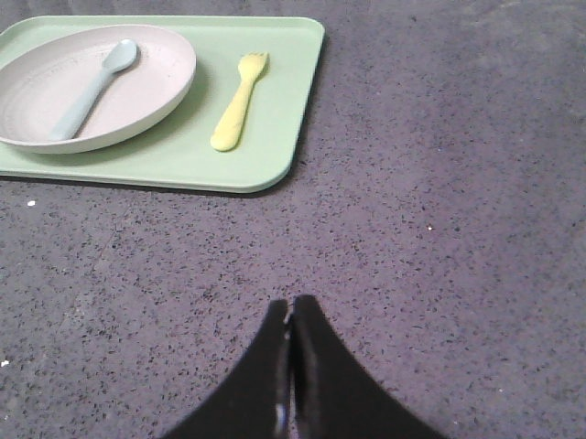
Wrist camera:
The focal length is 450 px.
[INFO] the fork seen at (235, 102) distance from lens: 40.8 centimeters
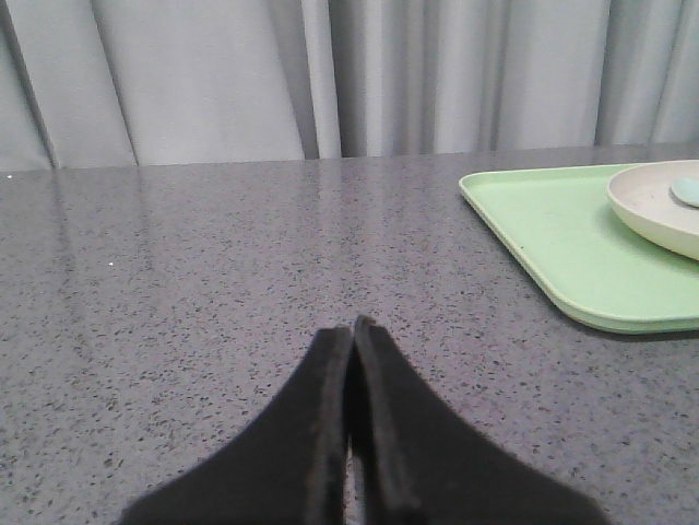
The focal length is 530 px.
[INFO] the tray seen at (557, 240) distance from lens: 38.5 centimeters
